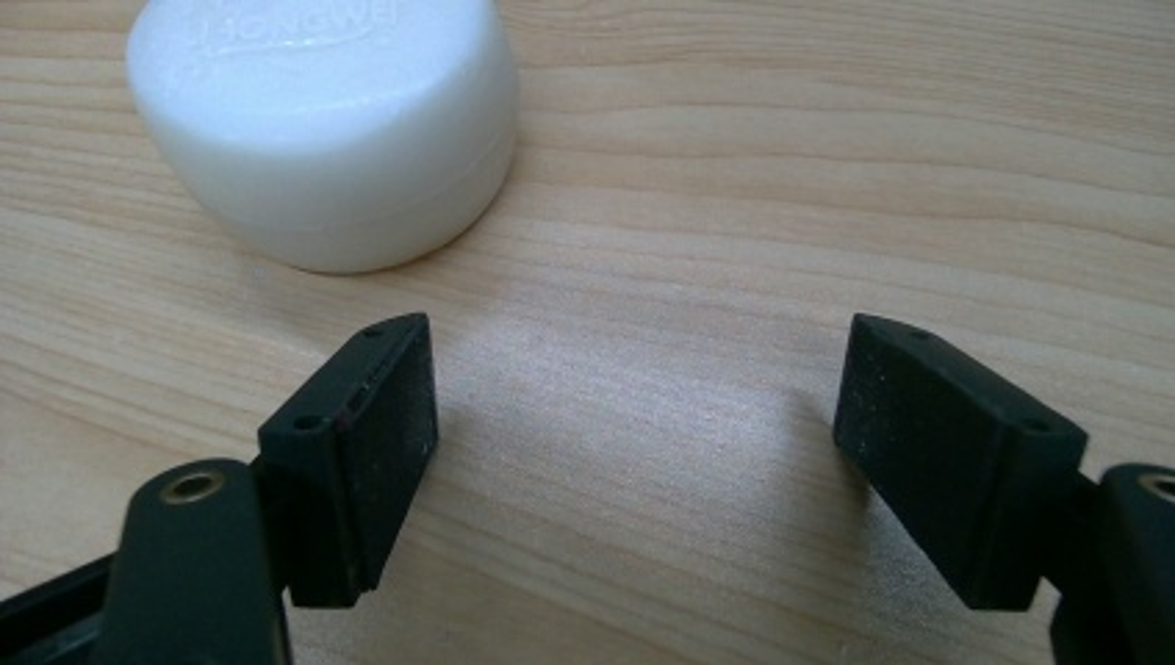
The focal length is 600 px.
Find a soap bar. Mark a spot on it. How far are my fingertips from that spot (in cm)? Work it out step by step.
Where the fingertips would meet: pixel (634, 367), depth ≈ 11.2 cm
Soap bar: pixel (328, 112), depth ≈ 9.3 cm
Forward = object depth − fingertip depth = 9.3 − 11.2 = -1.9 cm
Right of the fingertips ≈ -4.9 cm
Down from the fingertips ≈ -4.1 cm
Total distance = √(forward² + right² + down²) = √((-1.9)² + (-4.9)² + (-4.1)²) = 6.7 cm
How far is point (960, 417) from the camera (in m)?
0.07
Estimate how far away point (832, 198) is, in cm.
13.0
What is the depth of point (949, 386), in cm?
6.9
